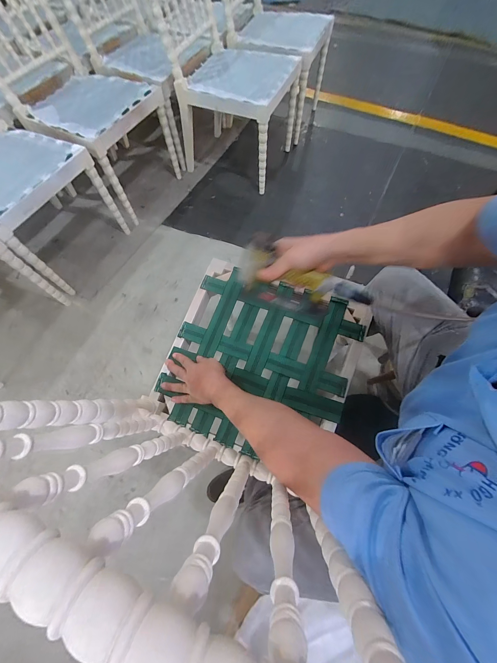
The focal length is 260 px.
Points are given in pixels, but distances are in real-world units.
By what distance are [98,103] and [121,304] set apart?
88.2cm

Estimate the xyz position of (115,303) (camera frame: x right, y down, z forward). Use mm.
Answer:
(-641, -135, 1249)

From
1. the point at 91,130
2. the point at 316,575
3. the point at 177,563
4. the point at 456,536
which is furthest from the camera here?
the point at 91,130

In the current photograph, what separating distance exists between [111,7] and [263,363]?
2108 mm

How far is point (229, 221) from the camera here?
4.559 ft

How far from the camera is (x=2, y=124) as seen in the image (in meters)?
1.06

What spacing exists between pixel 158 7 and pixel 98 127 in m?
0.54

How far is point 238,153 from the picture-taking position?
1.62m

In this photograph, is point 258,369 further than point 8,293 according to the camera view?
No

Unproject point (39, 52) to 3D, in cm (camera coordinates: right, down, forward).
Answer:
(-94.3, -125.8, 116.8)

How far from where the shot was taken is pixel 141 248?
1.28 m

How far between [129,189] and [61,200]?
0.41 metres

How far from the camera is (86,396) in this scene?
40.53 inches

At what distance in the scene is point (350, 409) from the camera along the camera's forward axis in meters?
0.94

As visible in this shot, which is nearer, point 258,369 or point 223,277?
point 258,369

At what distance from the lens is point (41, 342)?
1.14m

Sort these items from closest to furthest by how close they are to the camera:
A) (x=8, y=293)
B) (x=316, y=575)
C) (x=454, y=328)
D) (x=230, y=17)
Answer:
(x=316, y=575) < (x=454, y=328) < (x=8, y=293) < (x=230, y=17)

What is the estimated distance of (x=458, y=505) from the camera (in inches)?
7.17

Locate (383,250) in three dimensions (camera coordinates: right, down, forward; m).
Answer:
(0.220, -0.131, 0.421)

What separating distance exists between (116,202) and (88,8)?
42.33 inches

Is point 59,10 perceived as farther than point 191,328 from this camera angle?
Yes

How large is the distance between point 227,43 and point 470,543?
6.621ft

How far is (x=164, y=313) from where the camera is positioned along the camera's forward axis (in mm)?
1195
